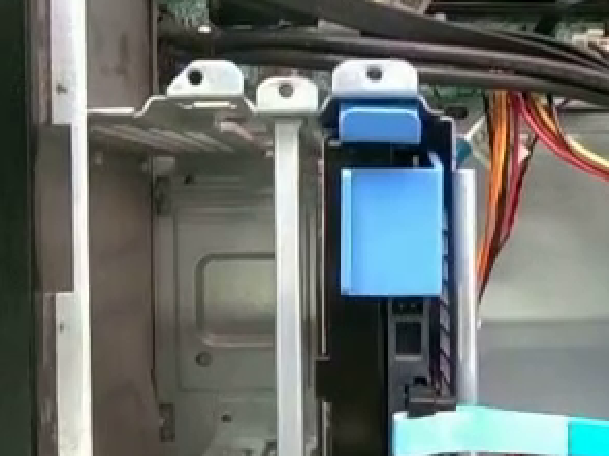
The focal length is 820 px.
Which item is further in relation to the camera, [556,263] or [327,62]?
[556,263]

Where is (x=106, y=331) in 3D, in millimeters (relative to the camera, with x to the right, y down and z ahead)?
(-60, 31, 257)

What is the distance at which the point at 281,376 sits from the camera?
17.1 cm

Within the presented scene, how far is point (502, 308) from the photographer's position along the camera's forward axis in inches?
12.61

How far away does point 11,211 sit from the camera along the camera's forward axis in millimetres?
154

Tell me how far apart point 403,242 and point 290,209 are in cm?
2.4

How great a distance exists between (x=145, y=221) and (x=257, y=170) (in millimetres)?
46

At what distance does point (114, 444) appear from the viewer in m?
0.255

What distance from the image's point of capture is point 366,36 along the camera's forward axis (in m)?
0.237

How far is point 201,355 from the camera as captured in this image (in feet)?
1.066

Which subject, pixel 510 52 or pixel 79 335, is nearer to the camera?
pixel 79 335

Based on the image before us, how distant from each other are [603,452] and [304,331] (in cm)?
6.6

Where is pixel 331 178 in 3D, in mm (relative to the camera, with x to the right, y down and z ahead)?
(6, -10, 169)

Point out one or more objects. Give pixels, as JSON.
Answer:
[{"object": "light-blue cable", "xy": [546, 438]}]

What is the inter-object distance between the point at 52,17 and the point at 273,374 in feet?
0.637

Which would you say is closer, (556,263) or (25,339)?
(25,339)

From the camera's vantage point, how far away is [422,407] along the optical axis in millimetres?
166

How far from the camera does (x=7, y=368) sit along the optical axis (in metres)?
0.154
